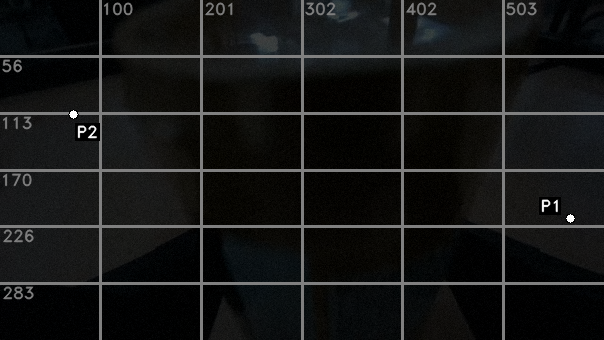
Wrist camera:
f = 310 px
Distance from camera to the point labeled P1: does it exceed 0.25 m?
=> Nope
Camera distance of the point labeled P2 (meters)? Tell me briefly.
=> Depth: 0.281 m.
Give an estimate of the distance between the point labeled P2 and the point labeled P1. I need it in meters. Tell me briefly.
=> Approximately 0.378 m.
